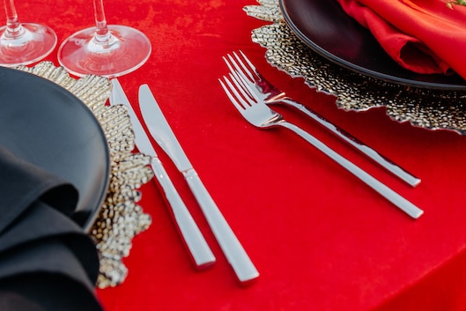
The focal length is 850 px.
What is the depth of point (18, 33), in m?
0.80
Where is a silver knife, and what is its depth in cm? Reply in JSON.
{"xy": [196, 187], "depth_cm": 63.8}
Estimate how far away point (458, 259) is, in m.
0.61
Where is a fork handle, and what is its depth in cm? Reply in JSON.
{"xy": [358, 173], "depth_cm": 65.4}
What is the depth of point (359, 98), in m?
0.70
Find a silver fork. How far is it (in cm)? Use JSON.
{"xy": [277, 119], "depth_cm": 70.5}
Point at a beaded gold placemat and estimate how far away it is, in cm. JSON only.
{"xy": [363, 85], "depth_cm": 72.4}
